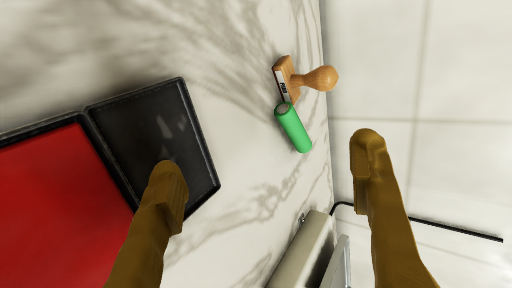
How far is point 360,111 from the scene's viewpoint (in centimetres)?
44.0

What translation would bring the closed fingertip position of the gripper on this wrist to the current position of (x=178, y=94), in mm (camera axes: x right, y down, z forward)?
(-66, -52, 40)

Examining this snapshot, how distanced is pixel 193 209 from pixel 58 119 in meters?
0.118

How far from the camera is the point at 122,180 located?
0.137 metres

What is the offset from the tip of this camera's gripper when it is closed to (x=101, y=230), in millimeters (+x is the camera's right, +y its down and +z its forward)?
(-96, 39, -4)

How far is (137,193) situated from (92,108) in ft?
0.211

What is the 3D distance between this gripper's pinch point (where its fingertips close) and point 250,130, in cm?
12.8

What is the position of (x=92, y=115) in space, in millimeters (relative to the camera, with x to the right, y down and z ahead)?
(-98, -17, 131)

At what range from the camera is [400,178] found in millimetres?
458

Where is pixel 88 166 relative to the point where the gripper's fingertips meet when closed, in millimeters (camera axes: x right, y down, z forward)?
(-98, 0, -12)

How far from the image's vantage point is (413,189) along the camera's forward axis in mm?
453

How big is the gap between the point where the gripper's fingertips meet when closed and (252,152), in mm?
132

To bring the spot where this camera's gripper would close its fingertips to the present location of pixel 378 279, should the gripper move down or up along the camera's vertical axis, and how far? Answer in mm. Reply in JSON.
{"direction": "down", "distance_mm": 23}

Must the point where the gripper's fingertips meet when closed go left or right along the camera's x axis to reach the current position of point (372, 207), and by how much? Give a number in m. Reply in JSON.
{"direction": "right", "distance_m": 0.038}

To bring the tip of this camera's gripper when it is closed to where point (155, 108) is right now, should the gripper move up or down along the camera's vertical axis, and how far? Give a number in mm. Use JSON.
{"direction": "up", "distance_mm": 39}

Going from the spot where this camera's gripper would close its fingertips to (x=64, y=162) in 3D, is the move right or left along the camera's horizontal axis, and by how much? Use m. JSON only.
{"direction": "left", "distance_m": 0.103}

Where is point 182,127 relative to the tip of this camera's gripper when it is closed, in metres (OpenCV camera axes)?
(-0.065, -0.026, 0.046)

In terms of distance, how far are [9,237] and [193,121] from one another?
12.3 centimetres

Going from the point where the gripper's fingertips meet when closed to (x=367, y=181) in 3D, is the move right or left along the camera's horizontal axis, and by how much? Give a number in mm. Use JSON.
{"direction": "right", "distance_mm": 41}

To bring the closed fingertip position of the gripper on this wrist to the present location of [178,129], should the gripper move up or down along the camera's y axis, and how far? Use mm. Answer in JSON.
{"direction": "up", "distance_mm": 24}
